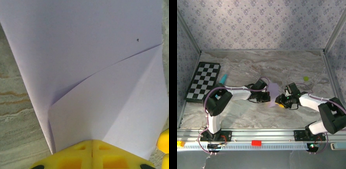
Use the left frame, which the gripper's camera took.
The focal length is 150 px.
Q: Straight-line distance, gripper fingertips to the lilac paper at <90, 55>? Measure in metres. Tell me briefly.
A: Estimated at 0.055 metres.
